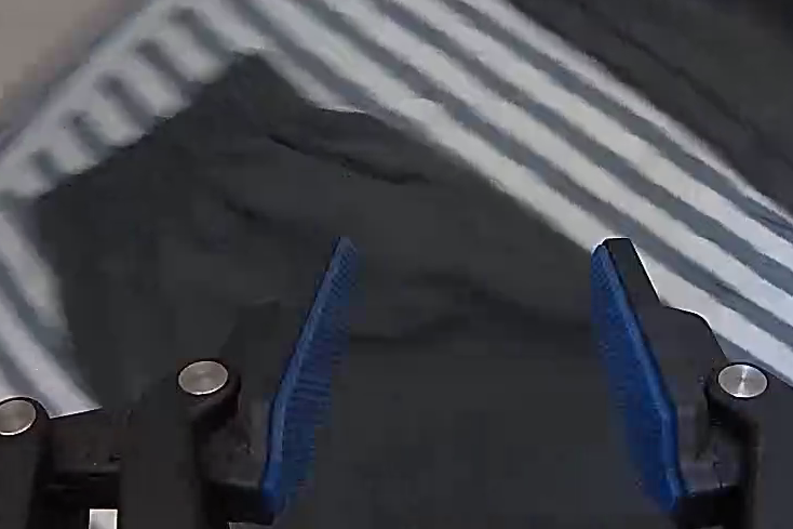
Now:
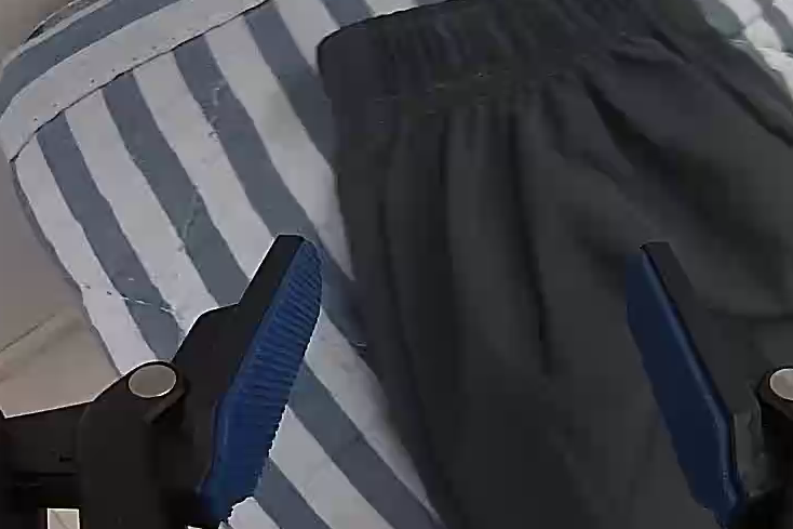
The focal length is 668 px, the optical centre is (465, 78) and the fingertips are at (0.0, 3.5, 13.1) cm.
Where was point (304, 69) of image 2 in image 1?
[33, 229]
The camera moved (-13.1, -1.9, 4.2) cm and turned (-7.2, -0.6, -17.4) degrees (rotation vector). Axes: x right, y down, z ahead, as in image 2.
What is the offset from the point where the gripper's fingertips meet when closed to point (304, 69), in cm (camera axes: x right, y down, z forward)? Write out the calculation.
In image 1: (33, 229)
Lens distortion: too large to triangulate
Depth: about 18.3 cm
Right of the camera = (x - centre x) * depth / focal length = (304 - 465) * 18.3 / 668 = -4.4 cm
Down from the camera = (y - centre y) * depth / focal length = (69 - 78) * 18.3 / 668 = -0.2 cm
Offset = (right, down, depth) - fingertips = (-4.4, -0.2, 18.3) - (0.0, 3.5, 13.1) = (-4.4, -3.7, 5.2) cm
Between the fingers? no
